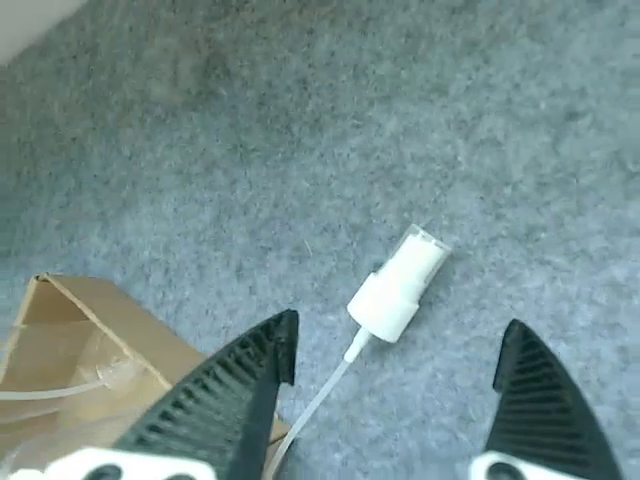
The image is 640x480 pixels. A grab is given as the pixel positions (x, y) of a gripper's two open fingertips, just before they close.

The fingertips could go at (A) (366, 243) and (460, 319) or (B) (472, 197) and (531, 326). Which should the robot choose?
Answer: A

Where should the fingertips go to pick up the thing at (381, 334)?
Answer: [[366, 250], [454, 317]]

